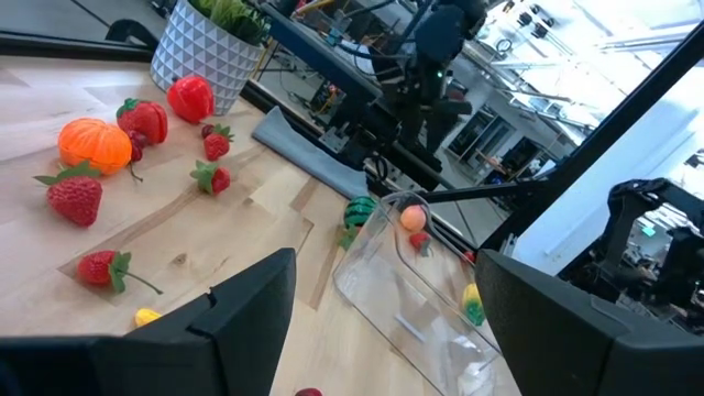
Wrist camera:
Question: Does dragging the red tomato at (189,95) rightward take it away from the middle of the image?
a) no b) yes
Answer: a)

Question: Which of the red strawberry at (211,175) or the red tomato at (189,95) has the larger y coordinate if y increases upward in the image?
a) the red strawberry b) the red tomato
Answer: b)

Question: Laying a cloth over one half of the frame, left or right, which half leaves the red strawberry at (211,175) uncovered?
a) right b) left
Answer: a)

